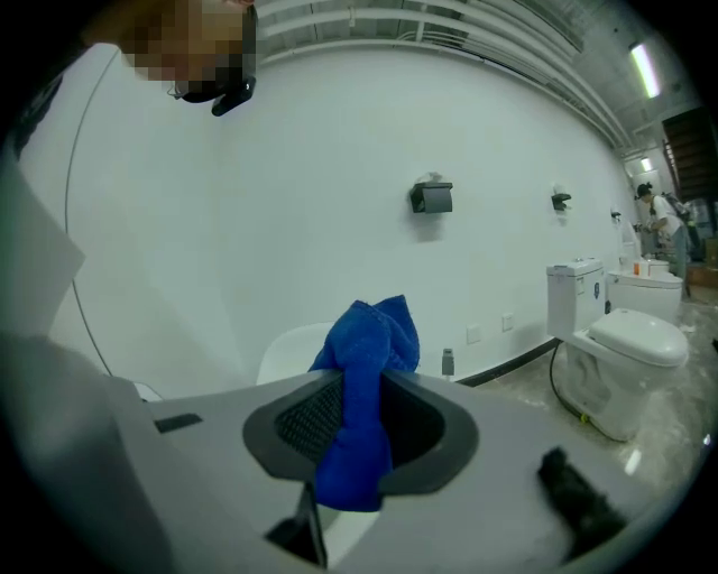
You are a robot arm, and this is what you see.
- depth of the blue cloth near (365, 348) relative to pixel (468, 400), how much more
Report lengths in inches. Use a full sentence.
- How much farther the blue cloth near (365, 348) is than pixel (468, 400) from the camera: 1.8 inches.
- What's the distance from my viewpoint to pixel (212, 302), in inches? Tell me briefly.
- The camera sees pixel (212, 302) at a depth of 26.8 inches.
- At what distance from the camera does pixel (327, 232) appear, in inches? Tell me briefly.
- Along the camera's viewing axis, pixel (327, 232) is 29.3 inches out.
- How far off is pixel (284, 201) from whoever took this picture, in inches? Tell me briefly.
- Judging by eye, pixel (284, 201) is 28.6 inches from the camera.
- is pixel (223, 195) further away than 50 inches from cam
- No
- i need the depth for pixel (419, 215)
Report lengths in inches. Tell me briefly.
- The camera is separated from pixel (419, 215) by 29.2 inches.
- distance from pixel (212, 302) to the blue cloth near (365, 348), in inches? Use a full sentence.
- distance from pixel (212, 302) to the blue cloth near (365, 348) is roughly 37.3 inches
